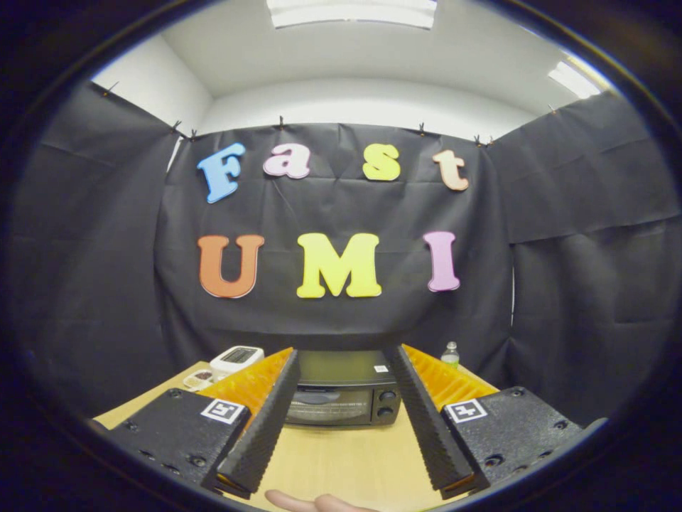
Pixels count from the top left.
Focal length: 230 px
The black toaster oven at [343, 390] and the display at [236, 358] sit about 37.0 cm from each other.
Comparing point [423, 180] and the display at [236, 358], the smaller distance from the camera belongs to the display at [236, 358].
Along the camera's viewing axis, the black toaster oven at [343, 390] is 41.0 cm out.
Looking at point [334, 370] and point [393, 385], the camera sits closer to point [393, 385].
